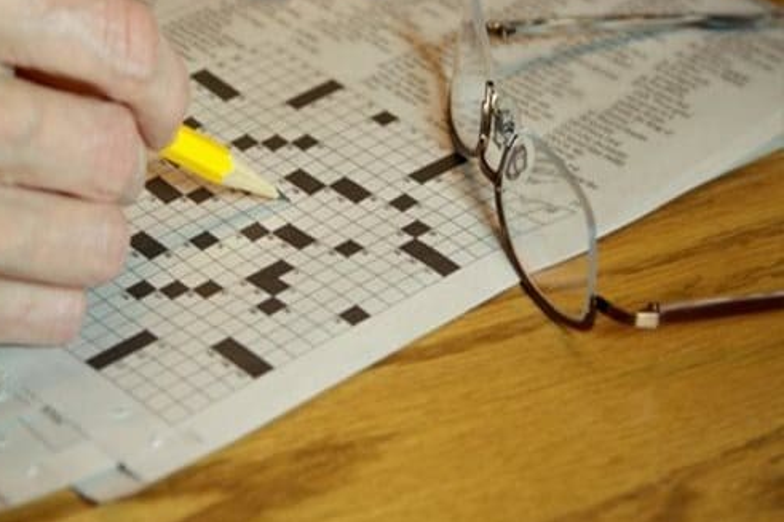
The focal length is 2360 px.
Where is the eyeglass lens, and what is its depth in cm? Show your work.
Position in the image: (548, 225)
Edges: (519, 133), (578, 320)
Span in pixels = sqrt((578 - 519)^2 + (320 - 133)^2) = 196 px
Real span: about 4.6 cm
Depth = focal length * real span / span in pixels = 2360 * 4.6 / 196 = 55.4 cm
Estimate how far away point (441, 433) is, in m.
0.508
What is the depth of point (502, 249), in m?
0.553
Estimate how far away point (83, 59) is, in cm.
50.9
